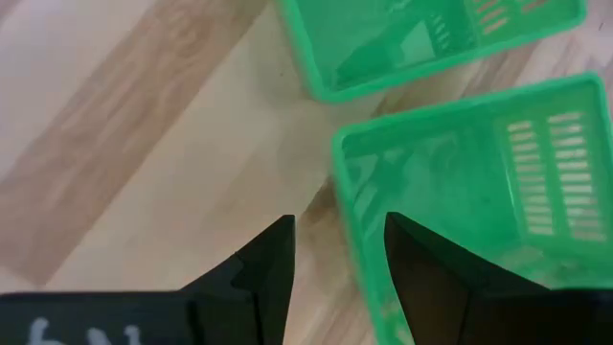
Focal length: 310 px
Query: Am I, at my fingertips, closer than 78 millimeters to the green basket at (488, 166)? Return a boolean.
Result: False
